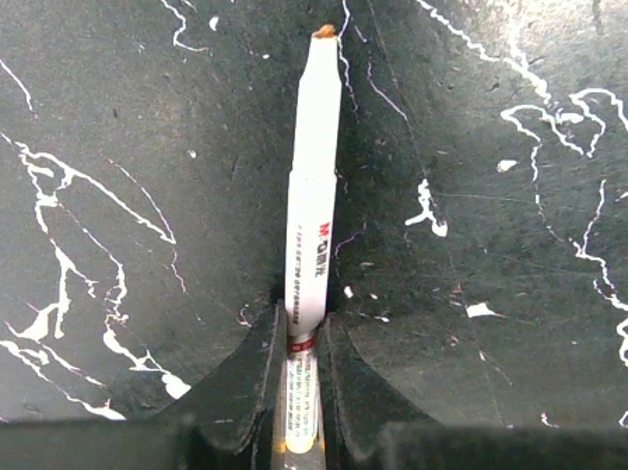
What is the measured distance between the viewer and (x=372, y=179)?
4.78 inches

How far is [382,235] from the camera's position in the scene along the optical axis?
13.1 cm

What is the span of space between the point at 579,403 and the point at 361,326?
7.1 cm

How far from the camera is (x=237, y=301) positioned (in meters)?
0.15

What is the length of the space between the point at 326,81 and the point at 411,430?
82mm

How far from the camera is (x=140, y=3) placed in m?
0.10

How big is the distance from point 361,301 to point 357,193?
0.109ft

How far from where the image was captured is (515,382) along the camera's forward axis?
0.16 meters

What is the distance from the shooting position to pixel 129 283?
0.485 ft

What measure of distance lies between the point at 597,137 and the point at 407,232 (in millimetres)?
44

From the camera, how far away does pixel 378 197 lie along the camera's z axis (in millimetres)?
124

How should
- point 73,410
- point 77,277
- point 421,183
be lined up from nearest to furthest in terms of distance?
point 421,183 < point 77,277 < point 73,410

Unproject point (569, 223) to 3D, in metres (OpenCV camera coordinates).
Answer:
(0.058, -0.003, 0.123)

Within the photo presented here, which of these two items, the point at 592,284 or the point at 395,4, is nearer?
the point at 395,4

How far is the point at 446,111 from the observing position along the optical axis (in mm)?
110

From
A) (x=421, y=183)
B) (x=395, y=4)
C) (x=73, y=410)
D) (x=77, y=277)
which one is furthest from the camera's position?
(x=73, y=410)

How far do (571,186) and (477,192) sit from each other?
20 mm

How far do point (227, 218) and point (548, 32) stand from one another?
78 mm

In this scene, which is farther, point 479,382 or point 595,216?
point 479,382

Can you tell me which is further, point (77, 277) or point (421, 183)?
point (77, 277)

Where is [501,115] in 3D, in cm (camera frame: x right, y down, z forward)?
(3.7, -2.4, 11.0)

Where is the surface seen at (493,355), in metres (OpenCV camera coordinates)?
(0.050, 0.034, 0.151)

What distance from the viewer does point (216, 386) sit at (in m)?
0.09
